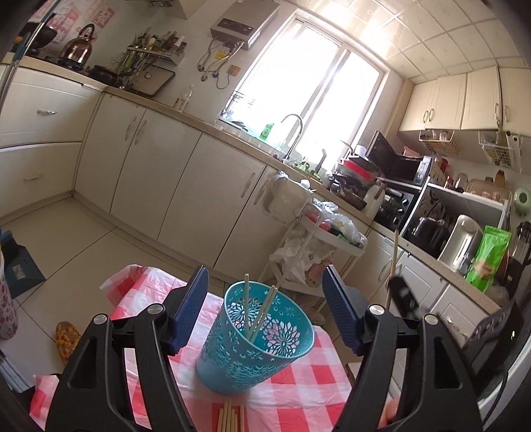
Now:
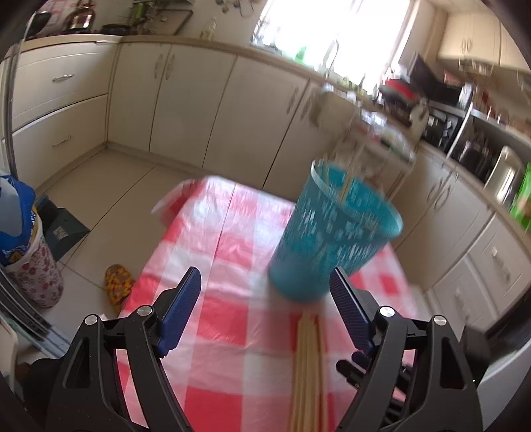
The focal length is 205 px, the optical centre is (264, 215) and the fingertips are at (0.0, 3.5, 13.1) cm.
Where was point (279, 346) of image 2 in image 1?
[201, 428]
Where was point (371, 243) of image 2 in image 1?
[275, 363]
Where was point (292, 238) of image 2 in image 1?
[210, 347]
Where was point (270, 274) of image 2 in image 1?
[197, 369]
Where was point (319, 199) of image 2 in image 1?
[227, 324]
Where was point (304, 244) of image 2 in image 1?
[218, 355]
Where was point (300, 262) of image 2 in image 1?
[217, 367]
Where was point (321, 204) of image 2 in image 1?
[228, 329]
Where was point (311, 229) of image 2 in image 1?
[221, 347]
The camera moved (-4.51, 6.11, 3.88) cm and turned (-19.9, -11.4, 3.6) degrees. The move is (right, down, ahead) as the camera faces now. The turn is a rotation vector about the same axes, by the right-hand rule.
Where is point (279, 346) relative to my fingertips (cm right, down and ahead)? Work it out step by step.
In image 1: (201, 428)
Lens distortion: too large to triangulate
Estimated depth ~ 20.7 cm
Right of the camera ~ 1.8 cm
Down from the camera ~ 15.5 cm
From the fingertips = (right, down, depth) - fingertips = (1.8, 15.5, 20.7) - (0.0, 3.5, 13.1) = (1.8, 12.0, 7.6) cm
Between the fingers? no
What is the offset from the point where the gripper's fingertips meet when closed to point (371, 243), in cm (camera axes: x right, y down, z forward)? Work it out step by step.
In image 1: (275, 363)
Lens distortion: too large to triangulate
Estimated depth ~ 17.7 cm
Right of the camera ~ 10.4 cm
Down from the camera ~ 2.6 cm
From the fingertips = (right, down, depth) - fingertips = (10.4, 2.6, 17.7) - (0.0, 3.5, 13.1) = (10.4, -0.9, 4.6) cm
Between the fingers? no
